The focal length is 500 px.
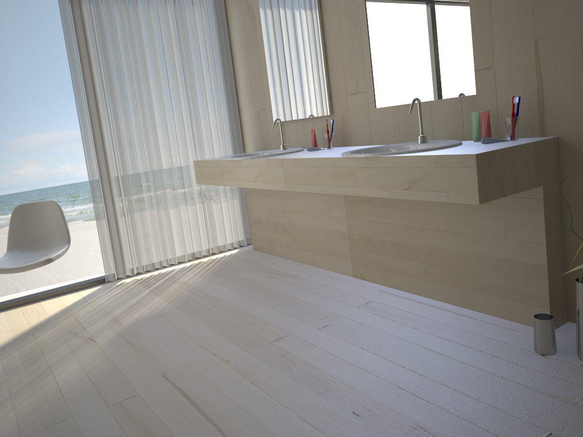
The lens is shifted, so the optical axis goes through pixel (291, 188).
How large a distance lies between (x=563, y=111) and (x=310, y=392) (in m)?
1.44

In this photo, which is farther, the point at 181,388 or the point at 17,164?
the point at 17,164

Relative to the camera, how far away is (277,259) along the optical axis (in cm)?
365

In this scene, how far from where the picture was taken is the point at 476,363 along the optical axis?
185 cm

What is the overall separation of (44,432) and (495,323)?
180 centimetres

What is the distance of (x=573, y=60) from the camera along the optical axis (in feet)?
6.26

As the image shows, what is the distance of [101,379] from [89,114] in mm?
1924

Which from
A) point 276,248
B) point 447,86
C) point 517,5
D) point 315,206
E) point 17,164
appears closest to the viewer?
point 517,5

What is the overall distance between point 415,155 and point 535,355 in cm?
86

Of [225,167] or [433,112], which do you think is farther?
[225,167]

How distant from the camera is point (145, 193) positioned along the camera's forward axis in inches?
143

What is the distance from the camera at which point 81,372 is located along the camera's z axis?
2.18 meters

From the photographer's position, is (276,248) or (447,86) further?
(276,248)

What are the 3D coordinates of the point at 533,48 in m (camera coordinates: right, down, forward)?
(0.97, -0.56, 2.03)

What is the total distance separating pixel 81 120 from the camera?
336cm

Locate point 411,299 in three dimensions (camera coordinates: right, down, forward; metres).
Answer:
(0.61, 0.57, 2.56)

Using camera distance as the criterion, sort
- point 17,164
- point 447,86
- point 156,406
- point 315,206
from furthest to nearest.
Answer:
point 17,164 > point 315,206 > point 447,86 > point 156,406

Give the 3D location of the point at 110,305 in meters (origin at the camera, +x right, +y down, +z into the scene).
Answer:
(-1.09, 0.71, 3.05)

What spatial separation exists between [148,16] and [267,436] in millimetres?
2955

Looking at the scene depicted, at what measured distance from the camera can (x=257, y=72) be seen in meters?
3.77

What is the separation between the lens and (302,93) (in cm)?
332

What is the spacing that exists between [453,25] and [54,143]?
40.1 feet

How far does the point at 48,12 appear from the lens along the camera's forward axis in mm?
12331
